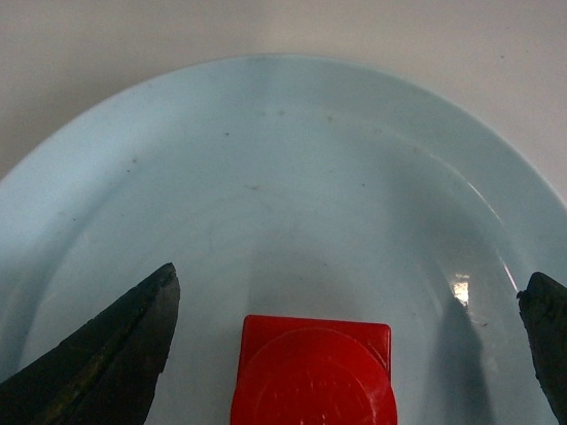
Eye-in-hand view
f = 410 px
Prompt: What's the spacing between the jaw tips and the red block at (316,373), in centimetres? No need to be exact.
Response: The red block at (316,373) is 3cm away.

